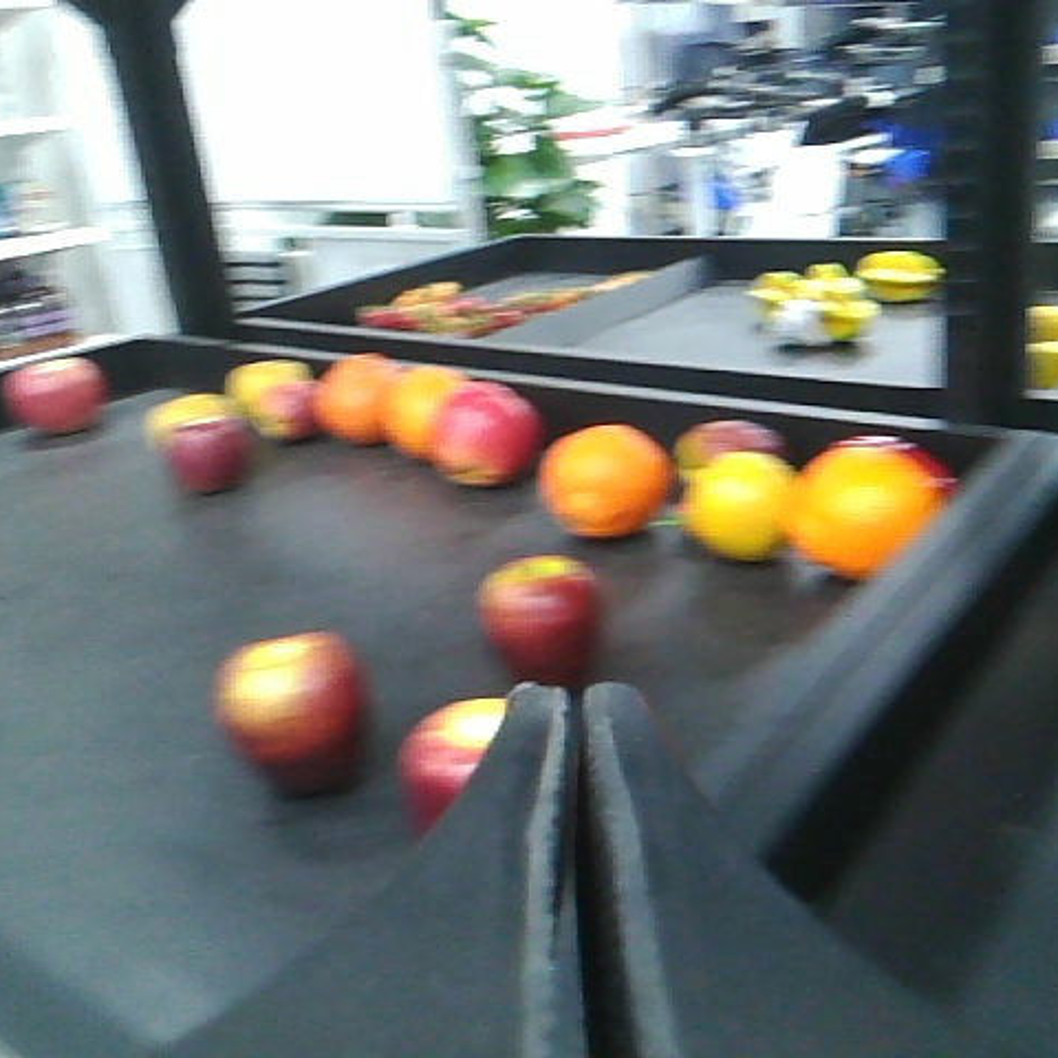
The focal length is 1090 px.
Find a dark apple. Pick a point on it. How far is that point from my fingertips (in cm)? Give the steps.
Where the fingertips would meet: pixel (568, 769), depth ~ 12.0 cm
Dark apple: pixel (292, 693), depth ~ 55.2 cm
Ahead = object depth - fingertip depth = 55.2 - 12.0 = 43.2 cm
Right of the fingertips ~ -13.9 cm
Down from the fingertips ~ 6.9 cm
Total distance = sqrt(ahead**2 + right**2 + down**2) = sqrt(43.2**2 + (-13.9)**2 + 6.9**2) = 45.9 cm
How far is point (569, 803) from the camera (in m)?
0.099
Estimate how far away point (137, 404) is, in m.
1.406
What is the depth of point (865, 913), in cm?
46.2
